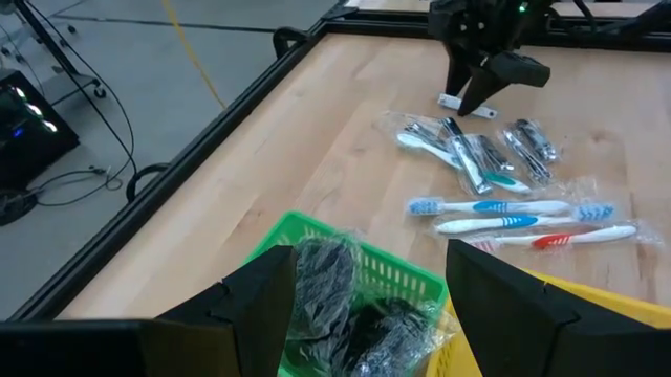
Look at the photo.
fingers -> the green tray located at <394, 278>: lateral, vertical, depth? Report lengths in centimeters. Reply in plain English.
The arm brings its fingertips to the green tray located at <394, 278> by translating the gripper 3.4 centimeters right, 9.9 centimeters down and 13.1 centimeters forward.
